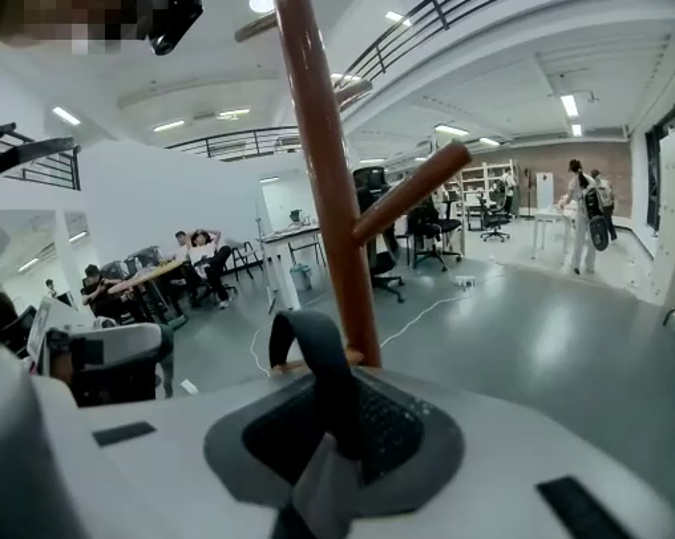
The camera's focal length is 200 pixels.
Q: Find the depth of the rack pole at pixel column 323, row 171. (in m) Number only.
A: 0.134
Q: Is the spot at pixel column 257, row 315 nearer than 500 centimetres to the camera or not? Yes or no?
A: Yes.
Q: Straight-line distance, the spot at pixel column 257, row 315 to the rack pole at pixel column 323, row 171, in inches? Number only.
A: 90.8
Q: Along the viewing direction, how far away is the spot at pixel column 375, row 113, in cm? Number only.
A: 308.2
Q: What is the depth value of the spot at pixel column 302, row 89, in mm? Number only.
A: 115
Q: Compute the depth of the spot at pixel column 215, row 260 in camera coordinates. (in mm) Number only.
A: 2422
